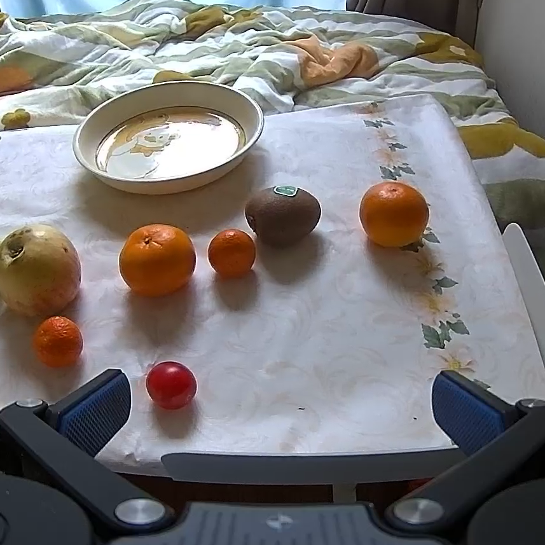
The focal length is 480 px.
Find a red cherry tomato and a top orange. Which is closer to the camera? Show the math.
Red cherry tomato: at (170, 383), depth ≈ 28.1 cm
Top orange: at (392, 208), depth ≈ 36.9 cm
Depths: 28.1 < 36.9
Answer: red cherry tomato
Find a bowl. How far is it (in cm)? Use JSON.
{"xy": [159, 139], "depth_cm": 49.0}
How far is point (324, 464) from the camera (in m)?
0.254
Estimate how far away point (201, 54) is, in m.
1.081
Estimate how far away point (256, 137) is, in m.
0.442
